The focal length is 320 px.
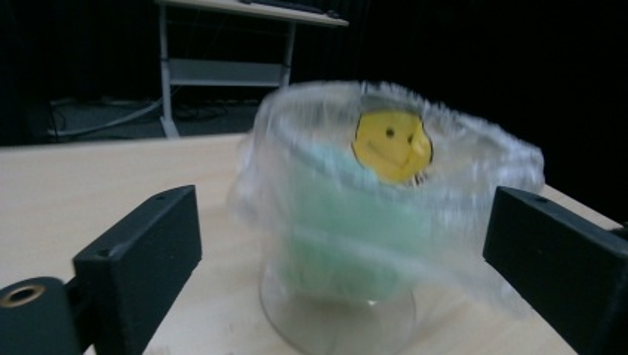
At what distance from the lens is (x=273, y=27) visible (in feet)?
7.54

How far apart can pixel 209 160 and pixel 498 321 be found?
374 millimetres

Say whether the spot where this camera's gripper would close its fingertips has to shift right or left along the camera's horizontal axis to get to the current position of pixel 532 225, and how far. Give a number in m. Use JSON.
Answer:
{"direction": "right", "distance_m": 0.046}

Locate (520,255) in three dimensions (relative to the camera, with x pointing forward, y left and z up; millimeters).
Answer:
(85, -55, -21)

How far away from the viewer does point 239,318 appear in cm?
24.9

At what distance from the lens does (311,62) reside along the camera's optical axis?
2722 millimetres

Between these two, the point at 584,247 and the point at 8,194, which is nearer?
the point at 584,247

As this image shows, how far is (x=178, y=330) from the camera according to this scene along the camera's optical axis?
233mm

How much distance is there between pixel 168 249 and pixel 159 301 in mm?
11

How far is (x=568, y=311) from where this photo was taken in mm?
71

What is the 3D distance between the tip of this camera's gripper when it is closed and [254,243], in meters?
0.22

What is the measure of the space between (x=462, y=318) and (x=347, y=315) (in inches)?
4.28

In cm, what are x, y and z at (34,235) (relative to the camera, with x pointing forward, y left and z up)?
(27.9, 24.4, -5.1)

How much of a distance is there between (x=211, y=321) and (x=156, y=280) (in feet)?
0.65

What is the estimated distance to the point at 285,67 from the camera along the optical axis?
2286mm

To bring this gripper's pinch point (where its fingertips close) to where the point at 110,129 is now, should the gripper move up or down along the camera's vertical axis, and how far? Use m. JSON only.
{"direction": "up", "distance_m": 0.301}

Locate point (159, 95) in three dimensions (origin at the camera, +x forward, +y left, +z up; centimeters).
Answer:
(232.8, 112.8, 60.0)

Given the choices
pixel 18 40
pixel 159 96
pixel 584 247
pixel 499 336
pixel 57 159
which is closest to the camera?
pixel 584 247

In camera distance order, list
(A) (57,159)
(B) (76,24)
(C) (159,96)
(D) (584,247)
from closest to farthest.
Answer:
(D) (584,247) → (A) (57,159) → (B) (76,24) → (C) (159,96)

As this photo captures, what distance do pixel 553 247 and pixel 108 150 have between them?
0.46 metres

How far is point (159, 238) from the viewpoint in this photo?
0.235 feet

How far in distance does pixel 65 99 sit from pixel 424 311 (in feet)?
8.29

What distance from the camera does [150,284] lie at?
6.8cm

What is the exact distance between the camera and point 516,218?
0.09 metres

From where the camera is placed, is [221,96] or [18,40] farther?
[221,96]

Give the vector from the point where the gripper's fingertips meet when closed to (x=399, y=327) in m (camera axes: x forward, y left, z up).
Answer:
(0.156, -0.062, -0.119)
